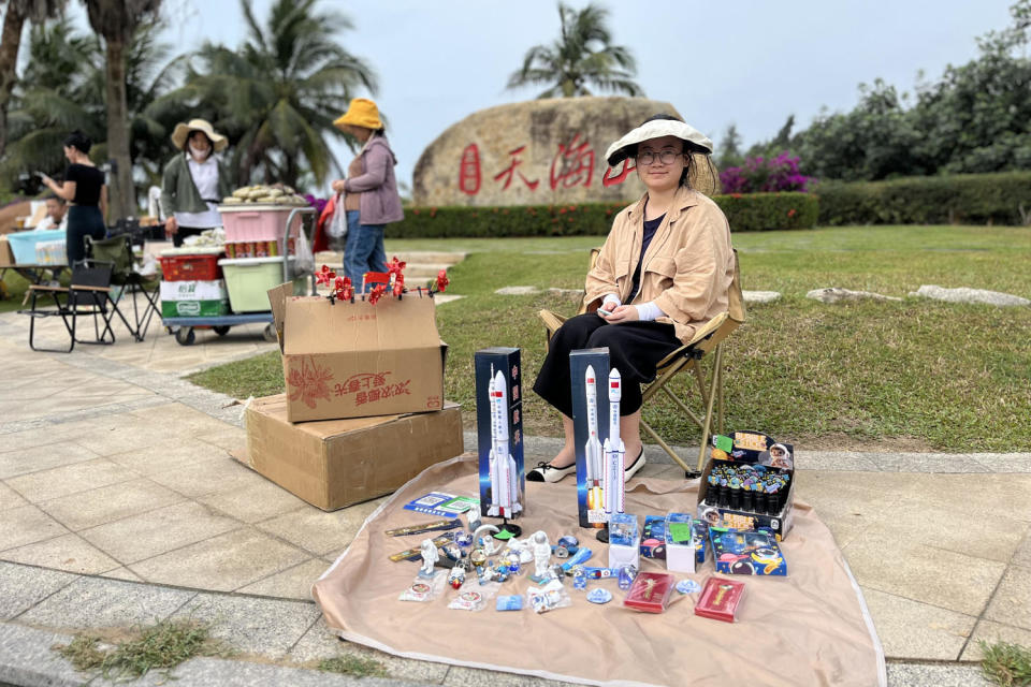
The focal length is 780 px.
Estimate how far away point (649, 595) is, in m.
2.348
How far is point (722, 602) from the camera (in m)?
2.299
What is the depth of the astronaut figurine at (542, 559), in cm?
256.4
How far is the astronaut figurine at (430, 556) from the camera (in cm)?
259.6
